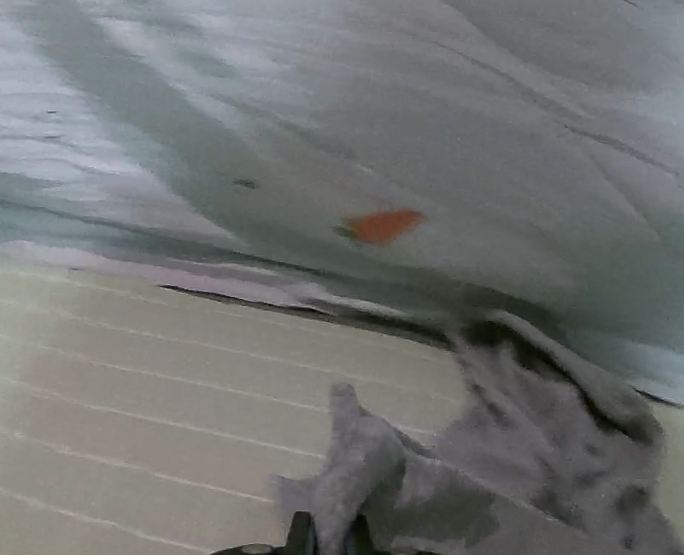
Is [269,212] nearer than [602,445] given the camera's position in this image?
No

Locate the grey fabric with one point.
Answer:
(361,465)

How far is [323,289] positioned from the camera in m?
0.51

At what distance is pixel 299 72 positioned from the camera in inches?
15.39

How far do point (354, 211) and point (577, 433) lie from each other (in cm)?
24.8

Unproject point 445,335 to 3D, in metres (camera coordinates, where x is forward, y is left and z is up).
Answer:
(0.492, -0.094, -0.051)

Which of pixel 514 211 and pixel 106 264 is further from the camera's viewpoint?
pixel 106 264

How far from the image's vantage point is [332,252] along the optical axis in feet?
1.56

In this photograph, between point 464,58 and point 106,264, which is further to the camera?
point 106,264

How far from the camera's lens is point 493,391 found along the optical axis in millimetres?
411

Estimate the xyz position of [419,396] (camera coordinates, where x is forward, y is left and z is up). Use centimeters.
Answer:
(42.8, -6.2, -9.4)

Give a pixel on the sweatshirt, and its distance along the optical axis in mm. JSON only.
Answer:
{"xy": [566, 473], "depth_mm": 329}

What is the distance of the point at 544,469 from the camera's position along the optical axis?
32.6 cm

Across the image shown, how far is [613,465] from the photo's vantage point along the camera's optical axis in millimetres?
363

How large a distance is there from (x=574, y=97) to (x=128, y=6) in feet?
1.12

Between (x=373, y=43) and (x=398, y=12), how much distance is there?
0.03 meters

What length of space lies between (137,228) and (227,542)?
31.6cm

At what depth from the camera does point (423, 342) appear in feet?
1.62

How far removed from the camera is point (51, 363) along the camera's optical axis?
38.3cm
